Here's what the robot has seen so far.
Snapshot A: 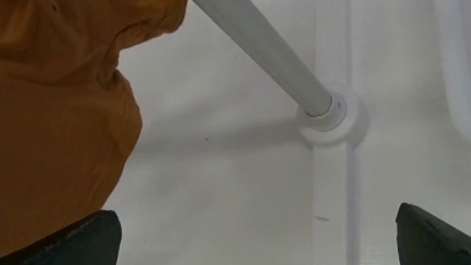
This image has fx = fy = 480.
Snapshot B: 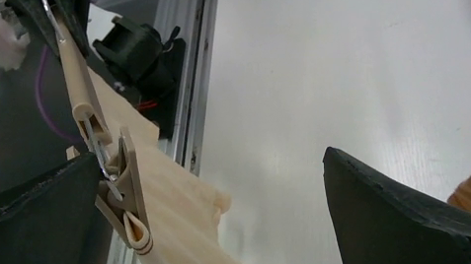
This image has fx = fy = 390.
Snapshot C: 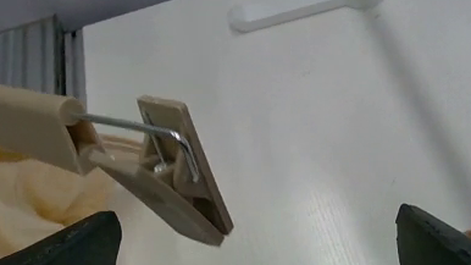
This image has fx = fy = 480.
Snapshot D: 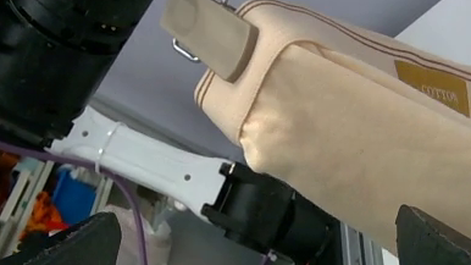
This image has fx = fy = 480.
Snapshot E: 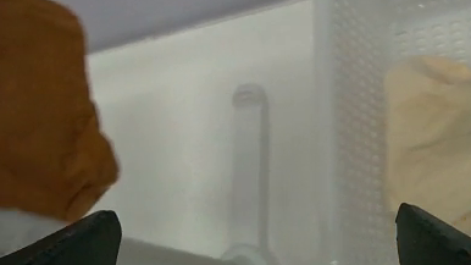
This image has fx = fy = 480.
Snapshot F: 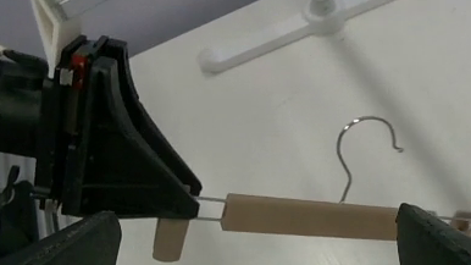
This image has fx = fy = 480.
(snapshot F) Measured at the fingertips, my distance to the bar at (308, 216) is 20.7 centimeters.
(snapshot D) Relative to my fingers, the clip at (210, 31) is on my left.
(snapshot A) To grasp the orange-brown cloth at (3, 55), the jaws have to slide left.
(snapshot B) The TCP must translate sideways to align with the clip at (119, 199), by 3.9 centimeters left.
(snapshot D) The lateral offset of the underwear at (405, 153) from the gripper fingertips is 4.4 centimeters right.
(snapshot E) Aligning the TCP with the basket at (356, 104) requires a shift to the right.
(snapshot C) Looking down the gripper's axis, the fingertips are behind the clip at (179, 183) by 0.7 centimeters.
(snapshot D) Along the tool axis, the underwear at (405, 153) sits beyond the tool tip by 1.0 centimeters.
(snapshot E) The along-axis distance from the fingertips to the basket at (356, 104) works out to 18.9 centimeters.
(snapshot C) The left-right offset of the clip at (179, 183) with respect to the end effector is 2.3 centimeters left.
